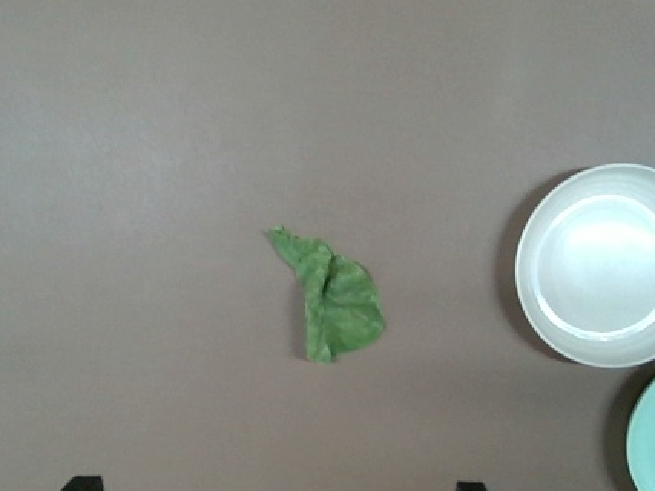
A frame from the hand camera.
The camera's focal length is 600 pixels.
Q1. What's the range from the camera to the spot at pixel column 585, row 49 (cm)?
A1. 59.5

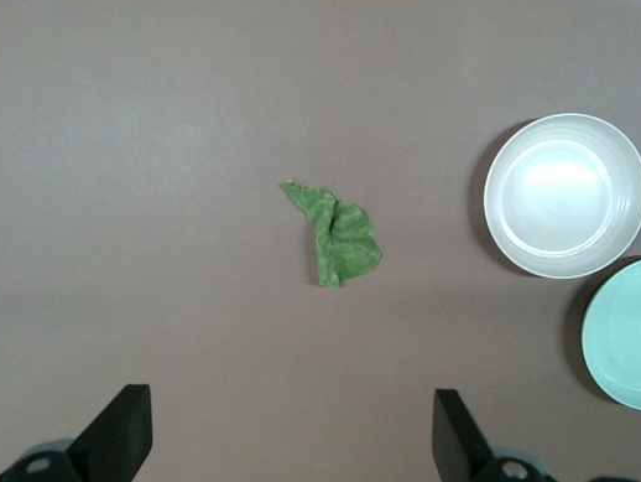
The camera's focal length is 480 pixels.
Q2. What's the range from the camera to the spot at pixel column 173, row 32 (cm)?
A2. 57.1

